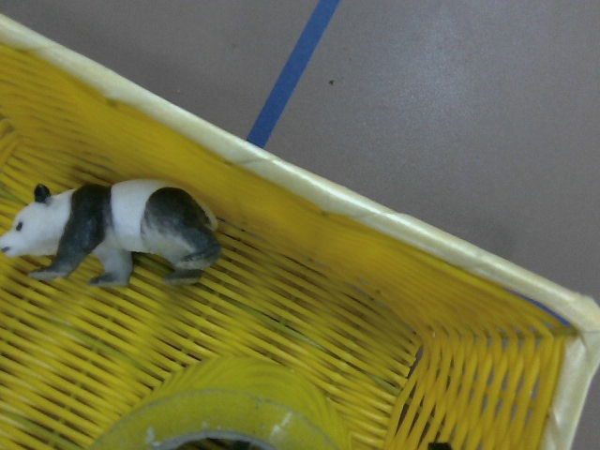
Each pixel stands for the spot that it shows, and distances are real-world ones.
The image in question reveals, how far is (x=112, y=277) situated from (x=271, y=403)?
8.7cm

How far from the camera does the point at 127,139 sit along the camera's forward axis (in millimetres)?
172

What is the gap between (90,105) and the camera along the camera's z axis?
0.535 ft

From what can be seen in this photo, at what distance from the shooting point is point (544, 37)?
23.6 centimetres

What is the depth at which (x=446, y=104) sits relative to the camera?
0.229m

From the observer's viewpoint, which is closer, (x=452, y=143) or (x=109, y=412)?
(x=109, y=412)

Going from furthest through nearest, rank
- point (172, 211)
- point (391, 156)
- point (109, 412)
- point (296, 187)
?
1. point (391, 156)
2. point (109, 412)
3. point (172, 211)
4. point (296, 187)

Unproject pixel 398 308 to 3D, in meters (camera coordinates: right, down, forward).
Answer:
(0.045, 0.039, 0.195)

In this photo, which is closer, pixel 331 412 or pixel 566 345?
pixel 566 345

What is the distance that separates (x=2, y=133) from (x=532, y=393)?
0.242m

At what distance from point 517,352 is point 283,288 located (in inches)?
3.92

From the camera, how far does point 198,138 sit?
148mm

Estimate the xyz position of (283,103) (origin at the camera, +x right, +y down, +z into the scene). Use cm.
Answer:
(-0.9, -6.2, 22.5)

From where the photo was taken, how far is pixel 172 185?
18.7 cm

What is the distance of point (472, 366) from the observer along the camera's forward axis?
17.2 centimetres

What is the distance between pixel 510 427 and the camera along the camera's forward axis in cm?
15.2

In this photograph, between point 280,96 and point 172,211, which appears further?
point 280,96

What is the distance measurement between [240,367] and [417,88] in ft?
0.545

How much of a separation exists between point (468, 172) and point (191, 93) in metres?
0.149

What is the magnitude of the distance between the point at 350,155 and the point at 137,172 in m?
0.104

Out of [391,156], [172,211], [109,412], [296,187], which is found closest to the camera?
[296,187]

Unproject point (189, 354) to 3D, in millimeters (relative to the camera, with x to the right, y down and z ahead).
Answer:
(-51, 61, 199)

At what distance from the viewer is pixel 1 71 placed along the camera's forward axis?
0.555ft
